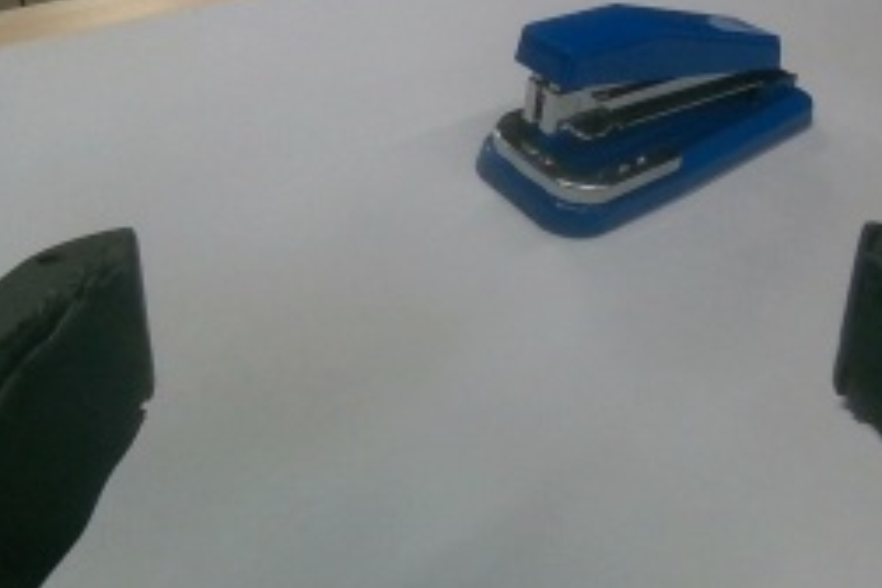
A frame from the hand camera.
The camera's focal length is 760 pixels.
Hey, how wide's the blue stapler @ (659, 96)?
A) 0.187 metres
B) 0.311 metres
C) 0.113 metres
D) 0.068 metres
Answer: D
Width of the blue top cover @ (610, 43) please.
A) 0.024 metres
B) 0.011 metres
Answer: A
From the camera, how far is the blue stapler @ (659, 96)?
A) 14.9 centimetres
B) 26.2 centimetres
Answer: B
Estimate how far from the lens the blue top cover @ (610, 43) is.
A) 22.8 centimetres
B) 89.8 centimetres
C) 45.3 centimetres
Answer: A
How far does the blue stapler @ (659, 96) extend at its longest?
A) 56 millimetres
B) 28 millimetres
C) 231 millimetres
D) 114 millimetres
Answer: D
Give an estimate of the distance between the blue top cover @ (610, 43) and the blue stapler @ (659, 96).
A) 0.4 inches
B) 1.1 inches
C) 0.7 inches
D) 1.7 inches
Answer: D
